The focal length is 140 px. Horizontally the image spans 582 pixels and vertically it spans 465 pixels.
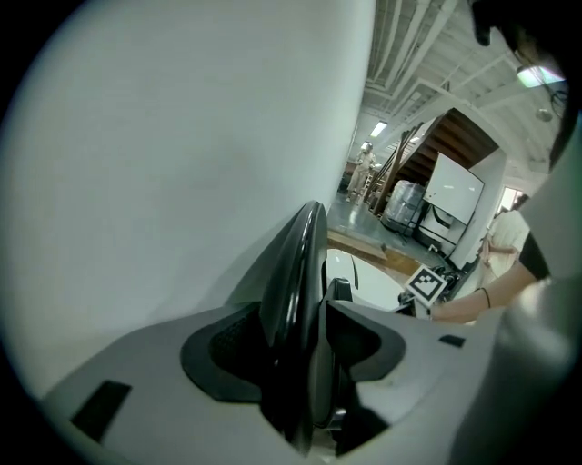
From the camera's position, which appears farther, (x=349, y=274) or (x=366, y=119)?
(x=366, y=119)

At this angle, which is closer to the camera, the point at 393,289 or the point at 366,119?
the point at 393,289

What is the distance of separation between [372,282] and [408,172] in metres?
3.544

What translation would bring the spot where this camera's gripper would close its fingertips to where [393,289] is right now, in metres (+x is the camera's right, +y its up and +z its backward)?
(0.665, -0.315, -0.665)

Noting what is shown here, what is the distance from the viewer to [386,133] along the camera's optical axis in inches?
113.52

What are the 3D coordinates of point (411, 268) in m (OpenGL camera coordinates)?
(1.824, -0.519, -1.716)

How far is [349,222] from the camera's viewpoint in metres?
2.349

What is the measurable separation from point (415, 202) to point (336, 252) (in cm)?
258.1

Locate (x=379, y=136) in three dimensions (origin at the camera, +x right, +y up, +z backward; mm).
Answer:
(2586, 2971, -3213)

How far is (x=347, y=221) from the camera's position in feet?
7.728

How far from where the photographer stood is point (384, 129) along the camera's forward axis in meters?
2.756

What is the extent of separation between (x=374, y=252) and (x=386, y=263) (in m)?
0.351

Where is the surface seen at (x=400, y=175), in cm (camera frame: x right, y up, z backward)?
(272.5, 151.8, -282.8)

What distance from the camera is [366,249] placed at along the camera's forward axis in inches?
69.86

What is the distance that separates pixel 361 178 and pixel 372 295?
3886 millimetres

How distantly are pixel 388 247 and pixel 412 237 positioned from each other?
144.1 centimetres

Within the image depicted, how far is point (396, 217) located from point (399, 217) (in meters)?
0.077

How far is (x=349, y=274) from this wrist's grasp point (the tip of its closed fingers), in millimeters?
722

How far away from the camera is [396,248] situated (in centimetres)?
183.6

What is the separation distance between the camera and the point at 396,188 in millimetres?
2585

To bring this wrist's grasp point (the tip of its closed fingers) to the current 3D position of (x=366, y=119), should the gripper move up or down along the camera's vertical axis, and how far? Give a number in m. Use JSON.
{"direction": "up", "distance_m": 2.984}

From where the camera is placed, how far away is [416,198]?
2136 mm

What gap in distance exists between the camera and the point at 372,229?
2310 mm
